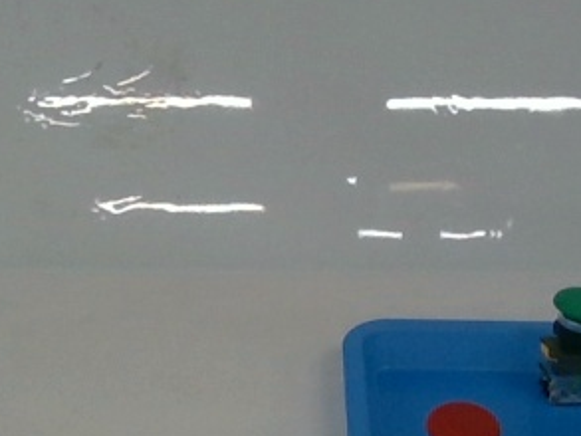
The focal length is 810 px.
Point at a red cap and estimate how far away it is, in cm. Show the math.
Location: (463, 427)
Edge pixels: (427, 430), (500, 430)
Apparent size = 500 - 427 = 73 px
True size: about 3.7 cm
Depth = focal length * true size / apparent size = 810 * 3.7 / 73 = 41.1 cm
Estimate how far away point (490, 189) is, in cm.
72.8
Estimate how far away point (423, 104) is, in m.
0.72
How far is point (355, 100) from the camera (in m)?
0.72
